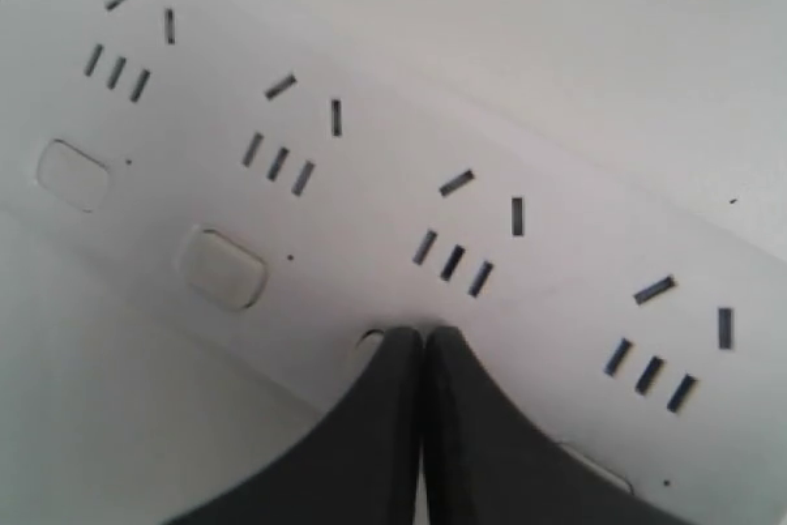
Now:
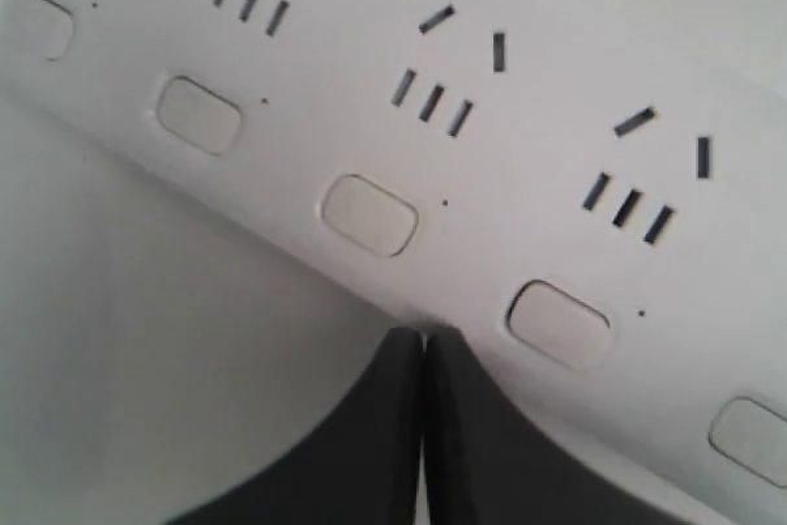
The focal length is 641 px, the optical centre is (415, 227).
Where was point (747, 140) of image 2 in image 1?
[557, 200]
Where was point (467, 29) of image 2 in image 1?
[308, 97]
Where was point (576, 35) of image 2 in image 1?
[404, 103]
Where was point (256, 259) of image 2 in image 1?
[129, 307]
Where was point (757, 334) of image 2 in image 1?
[570, 384]
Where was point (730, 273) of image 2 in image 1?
[544, 325]
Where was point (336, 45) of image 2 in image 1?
[192, 110]
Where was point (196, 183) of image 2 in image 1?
[70, 237]
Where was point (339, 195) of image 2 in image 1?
[196, 249]
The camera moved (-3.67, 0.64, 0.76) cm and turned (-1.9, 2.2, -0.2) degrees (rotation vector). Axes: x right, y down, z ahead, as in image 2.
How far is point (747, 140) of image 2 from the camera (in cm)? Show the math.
In image 1: (557, 200)
Lens distortion: small
With the camera's turn undone = (557, 200) rotated by (1.9, -2.2, 0.2) degrees = (532, 179)
Parallax in x = 532 − 747 = -215 px
Pixels from centre = 532 − 415 = 117 px
Depth = (focal length × move right − pixels from centre × move ahead) ÷ parallax = (641 × (-3.67) − 117 × 0.76) ÷ (-215) = (-2352.47 − 88.92) ÷ (-215) = -2441.39 ÷ (-215) = 11.4 cm
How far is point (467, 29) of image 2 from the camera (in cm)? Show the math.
In image 1: (308, 97)
Lens distortion: small
With the camera's turn undone = (308, 97) rotated by (1.9, -2.2, 0.2) degrees = (282, 73)
Parallax in x = 282 − 467 = -185 px
Pixels from centre = 282 − 415 = -133 px
Depth = (focal length × move right − pixels from centre × move ahead) ÷ parallax = (641 × (-3.67) − (-133) × 0.76) ÷ (-185) = (-2352.47 − (-101.08)) ÷ (-185) = -2251.39 ÷ (-185) = 12.2 cm
